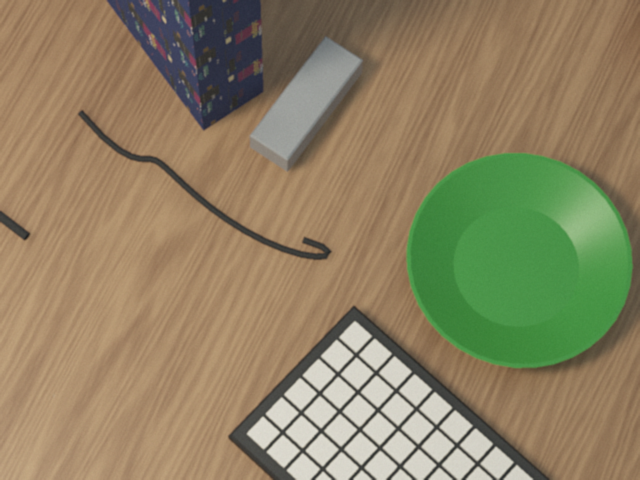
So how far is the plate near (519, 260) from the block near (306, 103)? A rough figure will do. 0.2 m.
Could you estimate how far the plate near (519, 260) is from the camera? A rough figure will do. 1.4 m.
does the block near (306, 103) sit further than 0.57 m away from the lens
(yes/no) Yes.
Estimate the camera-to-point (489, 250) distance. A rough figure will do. 1.4 m.
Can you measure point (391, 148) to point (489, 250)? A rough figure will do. 0.1 m.
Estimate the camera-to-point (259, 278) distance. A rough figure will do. 1.4 m.
